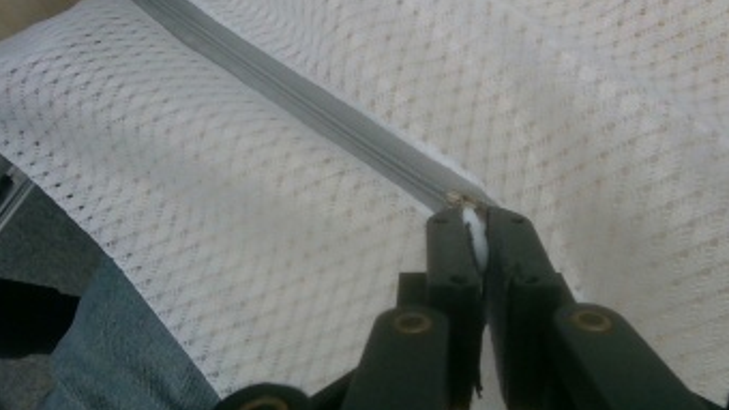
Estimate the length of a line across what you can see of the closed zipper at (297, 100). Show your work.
Physical size ~ 1.4 cm
Edges: (290, 113), (310, 82)
Apparent size = sqrt((310 - 290)**2 + (113 - 82)**2) = 37 px
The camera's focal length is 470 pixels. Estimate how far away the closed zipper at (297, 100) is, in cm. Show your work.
Depth = focal length * physical size / apparent size = 470 * 1.4 / 37 = 17.8 cm
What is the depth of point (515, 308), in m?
0.08
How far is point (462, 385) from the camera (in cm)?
7.9
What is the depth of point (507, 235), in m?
0.09
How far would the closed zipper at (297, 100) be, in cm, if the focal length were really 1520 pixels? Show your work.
Depth = focal length * physical size / apparent size = 1520 * 1.4 / 37 = 57.5 cm
